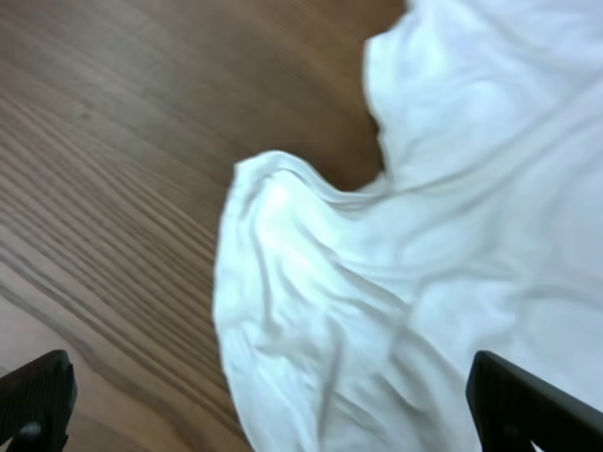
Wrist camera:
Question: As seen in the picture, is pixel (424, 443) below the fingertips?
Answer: Yes.

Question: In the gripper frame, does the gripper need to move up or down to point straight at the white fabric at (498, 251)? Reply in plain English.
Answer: In gripper coordinates, the vertical direction toward the white fabric at (498, 251) is down.

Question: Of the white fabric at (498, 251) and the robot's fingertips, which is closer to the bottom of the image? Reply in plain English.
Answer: The robot's fingertips are closer to the bottom edge than the white fabric at (498, 251).

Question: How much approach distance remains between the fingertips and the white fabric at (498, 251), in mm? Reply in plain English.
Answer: The approach-axis offset between the TCP and the white fabric at (498, 251) is 177 mm.

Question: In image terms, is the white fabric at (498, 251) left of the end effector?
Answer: No.

